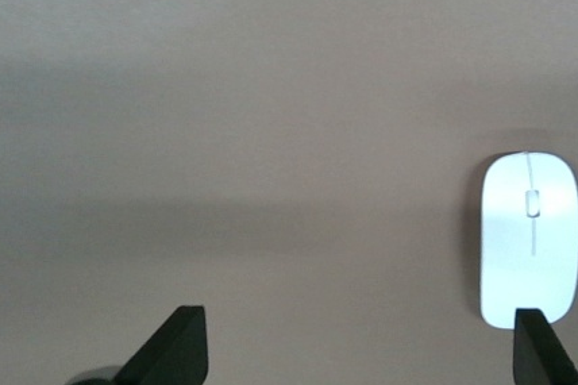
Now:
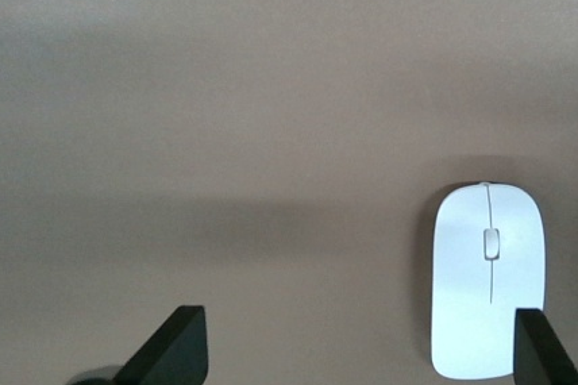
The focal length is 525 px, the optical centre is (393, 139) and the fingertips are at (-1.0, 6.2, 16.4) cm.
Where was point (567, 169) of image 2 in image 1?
out of view
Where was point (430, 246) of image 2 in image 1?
[478, 208]
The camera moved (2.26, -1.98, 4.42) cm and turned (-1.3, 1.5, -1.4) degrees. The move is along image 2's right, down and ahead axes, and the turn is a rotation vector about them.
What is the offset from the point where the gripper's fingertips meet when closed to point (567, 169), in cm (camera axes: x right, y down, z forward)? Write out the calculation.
Match in image 1: out of view, so can't triangulate
Estimated depth ≈ 27.3 cm
Right of the camera = (x - centre x) * depth / focal length = (567 - 393) * 27.3 / 525 = 9.0 cm
Down from the camera = (y - centre y) * depth / focal length = (169 - 139) * 27.3 / 525 = 1.6 cm
From the fingertips = (right, down, depth) - fingertips = (9.0, 1.6, 27.3) - (-1.0, 6.2, 16.4) = (10.0, -4.6, 10.9) cm
Between the fingers? no
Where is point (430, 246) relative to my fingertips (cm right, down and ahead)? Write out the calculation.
Match in image 1: (478, 208)
Lens distortion: small
Corrected for the turn = (478, 208) rotated by (1.3, -1.5, 1.4) degrees = (462, 198)
Disparity in y = 198 - 246 = -48 px
Pixels from centre = 198 - 139 = 59 px
Depth = (focal length * move down - pixels from centre * move ahead) / disparity = (525 * (-1.98) - 59 * 4.42) / (-48) = (-1039.5 - 260.78) / (-48) = -1300.28 / (-48) = 27.1 cm
Right of the camera = (x - centre x) * depth / focal length = (430 - 393) * 27.1 / 525 = 1.9 cm
Down from the camera = (y - centre y) * depth / focal length = (246 - 139) * 27.1 / 525 = 5.5 cm
From the fingertips = (right, down, depth) - fingertips = (1.9, 5.5, 27.1) - (-1.0, 6.2, 16.4) = (2.9, -0.7, 10.7) cm
Between the fingers? no
